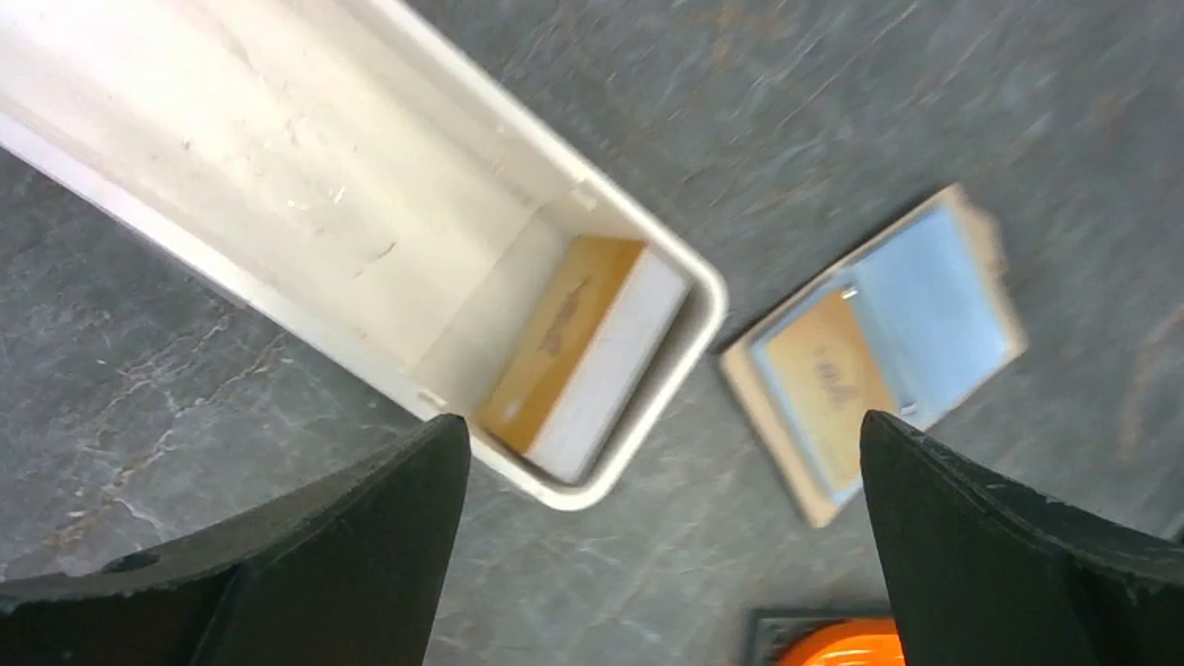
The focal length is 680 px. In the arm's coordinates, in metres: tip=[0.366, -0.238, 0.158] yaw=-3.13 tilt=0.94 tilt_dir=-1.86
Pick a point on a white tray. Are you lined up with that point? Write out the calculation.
White tray: pixel (235, 95)
Spot straight below the gripper: (569, 395)
Error right in the image: about -0.106 m
Error up in the image: about 0.104 m
Image right, in the arm's axes = (cos(yaw), sin(yaw)) = (cos(-3.13), sin(-3.13)) = (-1.000, -0.012)
Image up, in the arm's axes = (-sin(yaw), cos(yaw)) = (0.012, -1.000)
Move = error right * image right + error up * image up = -0.106 * (-1.000, -0.012) + 0.104 * (0.012, -1.000) = (0.107, -0.103) m
Goal = tip + move = (0.366, -0.238) + (0.107, -0.103) = (0.473, -0.341) m
Distance to move = sqrt(0.107^2 + (-0.103)^2) = 0.149 m
Lined up (within 0.02 m)? 0.149 >= 0.02, so no
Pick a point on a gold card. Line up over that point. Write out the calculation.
Gold card: pixel (819, 355)
Spot straight below the gripper: (569, 395)
Error right in the image: about 0.130 m
Error up in the image: about 0.010 m
Image right, in the arm's axes = (cos(yaw), sin(yaw)) = (cos(-3.13), sin(-3.13)) = (-1.000, -0.012)
Image up, in the arm's axes = (-sin(yaw), cos(yaw)) = (0.012, -1.000)
Move = error right * image right + error up * image up = 0.130 * (-1.000, -0.012) + 0.010 * (0.012, -1.000) = (-0.130, -0.012) m
Goal = tip + move = (0.366, -0.238) + (-0.130, -0.012) = (0.236, -0.250) m
Distance to move = sqrt((-0.130)^2 + (-0.012)^2) = 0.131 m
Lined up before moving (within 0.02 m)? 0.131 >= 0.02, so no
